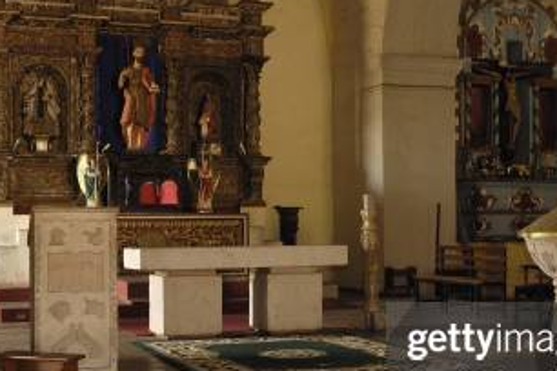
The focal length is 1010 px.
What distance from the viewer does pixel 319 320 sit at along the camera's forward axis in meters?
9.96

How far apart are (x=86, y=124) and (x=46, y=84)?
2.39 feet

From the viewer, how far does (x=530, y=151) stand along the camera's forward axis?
15953 mm

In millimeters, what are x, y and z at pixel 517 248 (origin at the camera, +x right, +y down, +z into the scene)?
(2808, 737, 11779)

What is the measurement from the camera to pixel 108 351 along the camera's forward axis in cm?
690

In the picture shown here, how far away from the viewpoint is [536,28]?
52.8 ft

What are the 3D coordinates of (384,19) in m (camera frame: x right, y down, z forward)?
(1.38, -2.16, 13.20)

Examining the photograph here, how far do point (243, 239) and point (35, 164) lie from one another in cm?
284

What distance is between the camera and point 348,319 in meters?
11.1

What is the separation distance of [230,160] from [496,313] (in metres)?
4.64

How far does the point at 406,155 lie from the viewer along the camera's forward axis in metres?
13.4

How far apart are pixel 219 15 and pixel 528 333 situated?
7245 mm

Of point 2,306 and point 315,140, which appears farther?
point 315,140

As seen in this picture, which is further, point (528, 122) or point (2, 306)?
point (528, 122)

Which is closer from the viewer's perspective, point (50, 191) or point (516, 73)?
point (50, 191)

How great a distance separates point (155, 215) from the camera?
12609mm

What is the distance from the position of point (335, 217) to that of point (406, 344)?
6.04m

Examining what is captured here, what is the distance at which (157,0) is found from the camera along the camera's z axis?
45.1 feet

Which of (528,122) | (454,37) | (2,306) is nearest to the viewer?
(2,306)

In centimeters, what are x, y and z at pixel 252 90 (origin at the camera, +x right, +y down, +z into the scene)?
(-37, -133, 1415)

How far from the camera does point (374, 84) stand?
44.3 feet

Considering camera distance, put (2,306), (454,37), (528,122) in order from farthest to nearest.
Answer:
1. (528,122)
2. (454,37)
3. (2,306)

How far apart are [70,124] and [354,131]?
12.7ft
